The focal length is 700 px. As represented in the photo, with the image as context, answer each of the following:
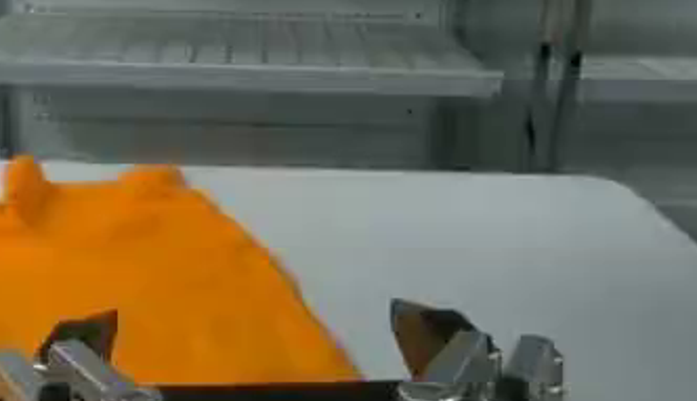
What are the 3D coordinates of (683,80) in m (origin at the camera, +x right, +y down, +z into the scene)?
(0.501, -0.182, 1.131)

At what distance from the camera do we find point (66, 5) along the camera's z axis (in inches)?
51.99

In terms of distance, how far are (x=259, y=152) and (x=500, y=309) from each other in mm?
1102

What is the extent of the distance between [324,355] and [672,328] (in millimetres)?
185

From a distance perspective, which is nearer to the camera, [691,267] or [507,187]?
[691,267]

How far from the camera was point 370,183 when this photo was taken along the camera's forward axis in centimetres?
52.4

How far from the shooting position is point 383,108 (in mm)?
1428

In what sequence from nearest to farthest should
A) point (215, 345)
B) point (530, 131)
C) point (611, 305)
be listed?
1. point (215, 345)
2. point (611, 305)
3. point (530, 131)

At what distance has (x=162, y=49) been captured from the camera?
1117 millimetres

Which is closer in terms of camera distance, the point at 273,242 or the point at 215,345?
the point at 215,345

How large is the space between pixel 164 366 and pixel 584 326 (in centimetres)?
21.3

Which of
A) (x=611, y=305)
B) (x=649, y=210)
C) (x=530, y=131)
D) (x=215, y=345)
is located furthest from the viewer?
(x=530, y=131)

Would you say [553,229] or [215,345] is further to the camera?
[553,229]

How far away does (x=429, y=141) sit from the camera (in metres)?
1.468

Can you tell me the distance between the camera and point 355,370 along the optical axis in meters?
0.322

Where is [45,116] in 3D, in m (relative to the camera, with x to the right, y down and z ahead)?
(-0.635, -0.175, 1.377)

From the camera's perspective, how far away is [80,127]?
1.391m

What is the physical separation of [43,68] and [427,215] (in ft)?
2.516

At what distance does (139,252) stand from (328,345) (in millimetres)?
136

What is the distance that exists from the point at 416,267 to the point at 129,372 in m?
0.182

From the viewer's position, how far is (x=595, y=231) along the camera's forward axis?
48.1cm

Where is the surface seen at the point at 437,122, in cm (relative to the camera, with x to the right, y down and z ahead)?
(17.3, -15.7, 144.2)

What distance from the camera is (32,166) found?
45.5 cm
